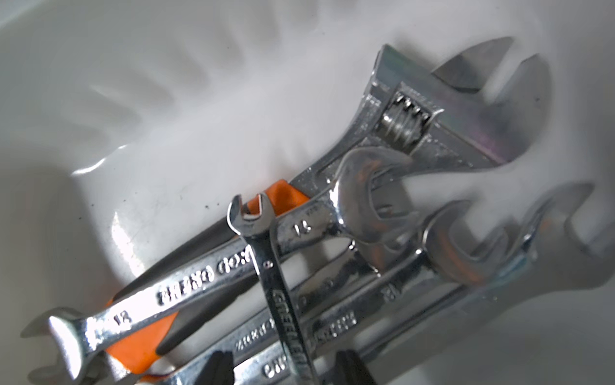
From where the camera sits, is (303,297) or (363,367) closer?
(363,367)

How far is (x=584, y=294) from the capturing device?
129 millimetres

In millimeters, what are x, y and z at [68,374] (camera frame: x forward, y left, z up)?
(112, 89, -63)

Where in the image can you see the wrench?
(278,296)

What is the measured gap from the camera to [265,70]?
0.406 ft

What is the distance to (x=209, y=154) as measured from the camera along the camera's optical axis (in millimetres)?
124

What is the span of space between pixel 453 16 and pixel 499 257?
3.21 inches

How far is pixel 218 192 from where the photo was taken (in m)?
0.12

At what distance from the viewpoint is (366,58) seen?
125 mm

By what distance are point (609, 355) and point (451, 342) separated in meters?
0.05

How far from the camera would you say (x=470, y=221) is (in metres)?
0.13

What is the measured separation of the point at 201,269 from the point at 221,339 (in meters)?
0.03

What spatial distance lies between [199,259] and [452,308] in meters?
0.09

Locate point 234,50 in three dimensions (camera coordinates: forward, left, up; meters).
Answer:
(0.119, 0.028, 0.050)

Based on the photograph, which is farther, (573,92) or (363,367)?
(573,92)

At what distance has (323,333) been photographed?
0.12 metres

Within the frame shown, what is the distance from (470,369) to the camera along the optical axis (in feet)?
0.43
